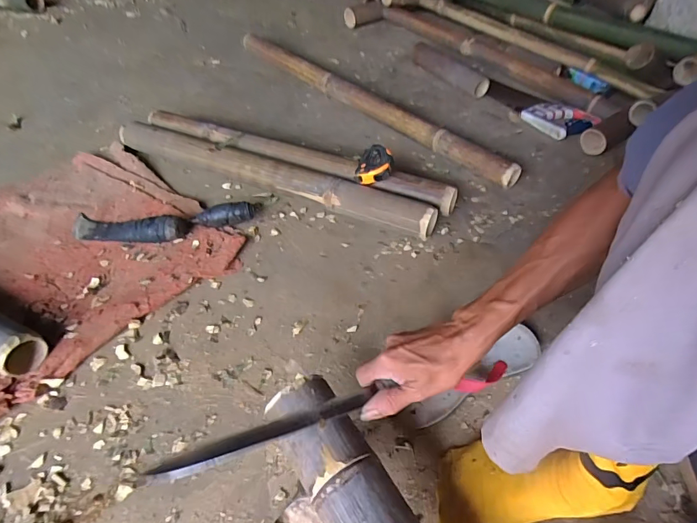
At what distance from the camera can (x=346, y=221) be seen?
2.437 ft

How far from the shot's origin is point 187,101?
1026mm

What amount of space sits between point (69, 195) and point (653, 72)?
3.704ft

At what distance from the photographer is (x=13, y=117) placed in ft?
3.198

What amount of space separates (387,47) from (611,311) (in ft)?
3.683

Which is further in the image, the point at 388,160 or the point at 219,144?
the point at 219,144

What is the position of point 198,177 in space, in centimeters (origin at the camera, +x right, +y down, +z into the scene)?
(-27.7, -15.7, 82.3)

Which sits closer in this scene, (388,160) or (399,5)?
(388,160)

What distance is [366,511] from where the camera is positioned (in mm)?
359

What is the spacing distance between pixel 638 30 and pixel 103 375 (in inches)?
45.14

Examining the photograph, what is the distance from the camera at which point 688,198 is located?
155 millimetres

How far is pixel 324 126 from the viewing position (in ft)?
3.090

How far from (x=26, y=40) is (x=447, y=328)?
55.89 inches

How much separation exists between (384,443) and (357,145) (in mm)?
609

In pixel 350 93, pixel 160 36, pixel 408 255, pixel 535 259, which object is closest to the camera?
pixel 535 259

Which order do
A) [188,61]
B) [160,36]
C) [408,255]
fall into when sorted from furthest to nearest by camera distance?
[160,36]
[188,61]
[408,255]

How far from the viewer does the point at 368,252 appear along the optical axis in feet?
2.285

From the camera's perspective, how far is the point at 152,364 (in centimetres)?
58.6

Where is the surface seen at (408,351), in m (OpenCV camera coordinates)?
(0.058, 0.086, 0.394)

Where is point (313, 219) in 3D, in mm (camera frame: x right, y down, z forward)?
(-60, -75, 754)

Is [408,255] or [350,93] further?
[350,93]

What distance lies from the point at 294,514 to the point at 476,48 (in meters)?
1.042

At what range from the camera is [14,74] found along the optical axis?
1096 millimetres
